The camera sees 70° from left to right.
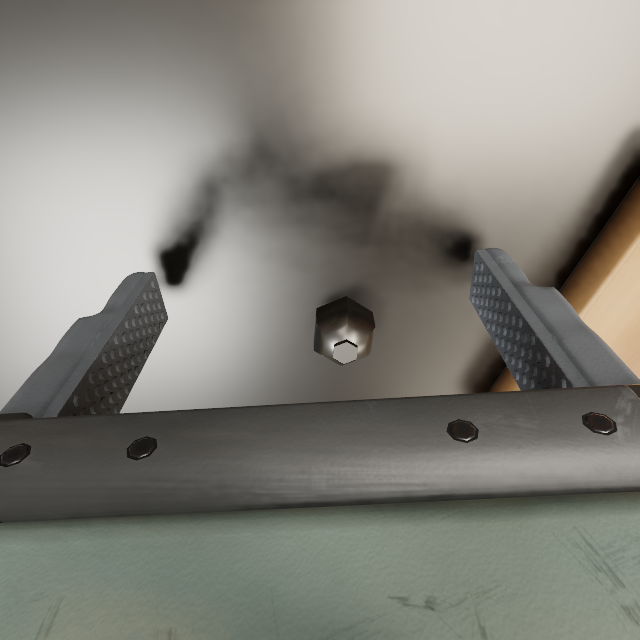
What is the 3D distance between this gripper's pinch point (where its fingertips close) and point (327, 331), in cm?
1.8

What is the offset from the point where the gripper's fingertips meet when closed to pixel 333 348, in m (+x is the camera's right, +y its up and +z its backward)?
(0.007, -0.023, -0.006)

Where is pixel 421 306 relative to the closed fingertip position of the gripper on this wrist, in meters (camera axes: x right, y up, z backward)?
(0.042, -0.007, -0.017)

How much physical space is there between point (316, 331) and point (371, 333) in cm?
2.1

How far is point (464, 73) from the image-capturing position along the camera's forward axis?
137 mm

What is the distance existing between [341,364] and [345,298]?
2.6 centimetres

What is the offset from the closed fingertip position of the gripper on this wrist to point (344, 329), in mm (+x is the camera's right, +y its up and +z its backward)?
(11, -16, -4)

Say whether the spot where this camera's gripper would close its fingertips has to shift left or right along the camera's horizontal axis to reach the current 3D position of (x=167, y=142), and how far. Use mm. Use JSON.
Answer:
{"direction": "left", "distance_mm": 48}

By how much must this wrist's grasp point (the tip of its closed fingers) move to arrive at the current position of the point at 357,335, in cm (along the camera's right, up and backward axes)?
(1.6, -1.8, -0.5)

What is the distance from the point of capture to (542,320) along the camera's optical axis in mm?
116

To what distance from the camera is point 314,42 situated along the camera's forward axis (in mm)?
132

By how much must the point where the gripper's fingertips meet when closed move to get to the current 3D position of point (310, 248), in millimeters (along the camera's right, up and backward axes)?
(-2, 14, -4)

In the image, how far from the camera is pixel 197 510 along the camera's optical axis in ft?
0.209

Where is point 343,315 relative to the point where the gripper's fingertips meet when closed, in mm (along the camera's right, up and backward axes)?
(10, -11, -5)

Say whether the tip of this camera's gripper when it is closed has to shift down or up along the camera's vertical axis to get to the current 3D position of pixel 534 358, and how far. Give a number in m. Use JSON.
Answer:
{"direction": "down", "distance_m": 0.022}

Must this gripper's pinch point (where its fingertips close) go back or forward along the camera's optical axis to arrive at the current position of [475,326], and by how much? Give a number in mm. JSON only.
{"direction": "forward", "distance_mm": 23}

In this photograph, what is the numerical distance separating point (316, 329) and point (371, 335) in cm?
2.1

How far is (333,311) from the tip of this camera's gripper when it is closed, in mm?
15

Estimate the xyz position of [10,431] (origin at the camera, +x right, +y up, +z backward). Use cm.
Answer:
(-5.3, -1.9, -7.8)

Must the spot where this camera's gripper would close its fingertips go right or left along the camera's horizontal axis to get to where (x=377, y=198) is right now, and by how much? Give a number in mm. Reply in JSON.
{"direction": "right", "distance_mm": 22}
